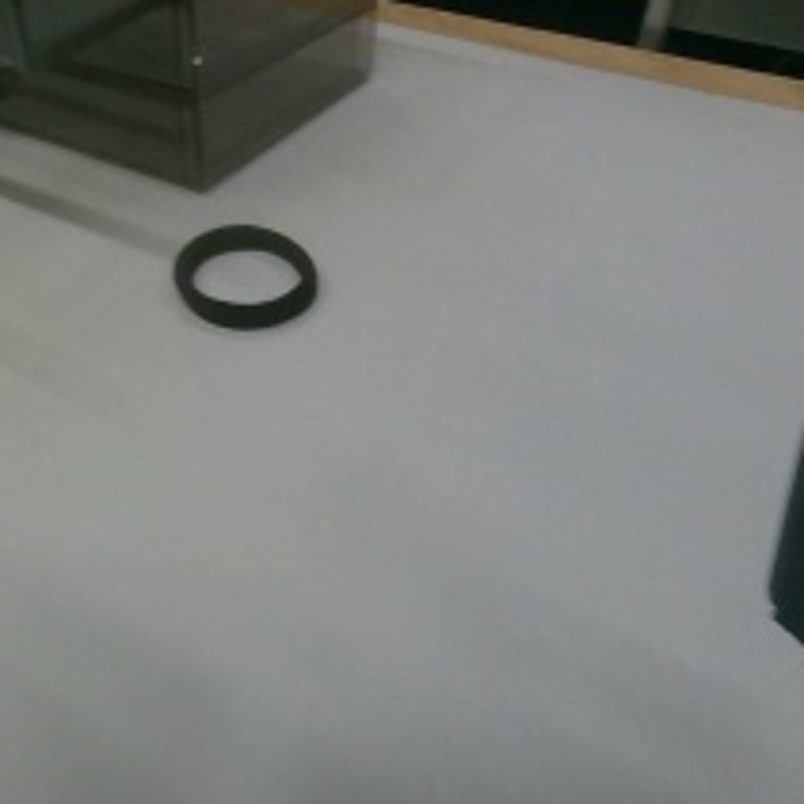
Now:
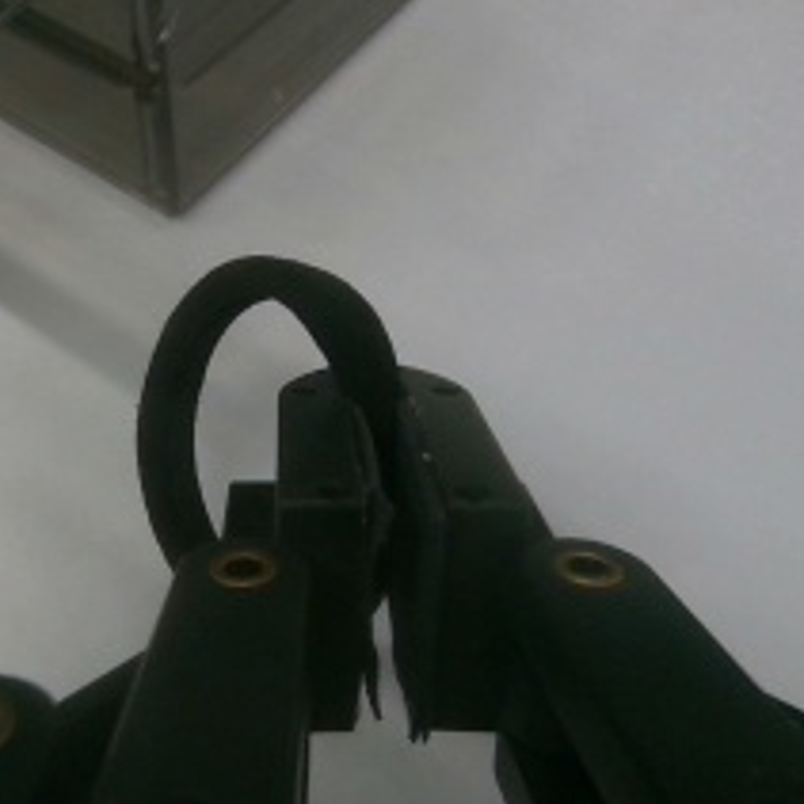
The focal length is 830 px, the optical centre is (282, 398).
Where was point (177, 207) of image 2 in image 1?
[202, 187]
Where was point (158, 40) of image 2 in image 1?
[193, 64]
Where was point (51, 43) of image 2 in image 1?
[130, 86]
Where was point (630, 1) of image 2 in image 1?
[485, 94]
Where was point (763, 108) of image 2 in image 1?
[571, 136]
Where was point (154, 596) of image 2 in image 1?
[198, 346]
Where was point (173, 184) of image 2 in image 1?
[200, 168]
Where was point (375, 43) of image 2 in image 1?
[322, 117]
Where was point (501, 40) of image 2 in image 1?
[402, 113]
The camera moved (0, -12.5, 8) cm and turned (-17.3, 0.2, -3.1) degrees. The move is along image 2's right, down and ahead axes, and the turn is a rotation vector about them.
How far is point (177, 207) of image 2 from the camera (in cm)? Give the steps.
Same point in image 1: (202, 187)
Lens distortion: small
Corrected for the turn = (202, 187) rotated by (17.3, -0.2, 3.1) degrees = (208, -117)
Shift in y = -117 − 207 = -324 px
Pixels from centre = -117 − 398 = -515 px
Depth = (focal length × move down − pixels from centre × move ahead) / shift = (830 × (-12.5) − (-515) × 8) / (-324) = (-10375 − (-4120)) / (-324) = -6255 / (-324) = 19.3 cm
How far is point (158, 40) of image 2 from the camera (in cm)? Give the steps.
Same point in image 1: (193, 64)
Lens distortion: small
Corrected for the turn = (193, 64) rotated by (17.3, -0.2, 3.1) degrees = (202, -285)
Shift in y = -285 − 40 = -325 px
Pixels from centre = -285 − 398 = -683 px
Depth = (focal length × move down − pixels from centre × move ahead) / shift = (830 × (-12.5) − (-683) × 8) / (-325) = (-10375 − (-5464)) / (-325) = -4911 / (-325) = 15.1 cm
